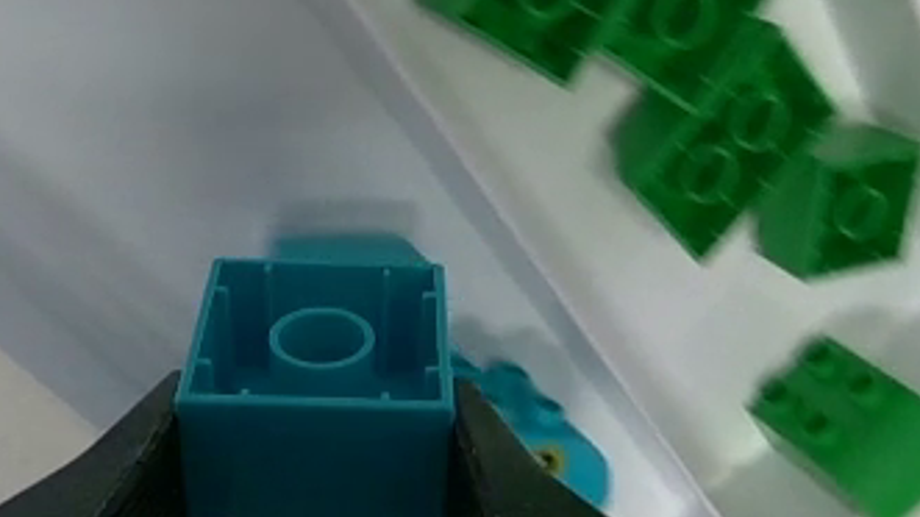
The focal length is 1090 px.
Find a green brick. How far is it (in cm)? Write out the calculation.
Position in the image: (829, 409)
Edges: (821, 476), (899, 381)
Size in pixels = √((899 - 821)² + (476 - 381)²) = 123 px
Physical size ≈ 3.3 cm
Distance = focal length × physical size / size in pixels = 1090 × 3.3 / 123 = 29.2 cm
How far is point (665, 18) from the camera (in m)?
0.229
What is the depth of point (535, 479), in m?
0.106
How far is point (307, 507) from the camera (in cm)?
13.4
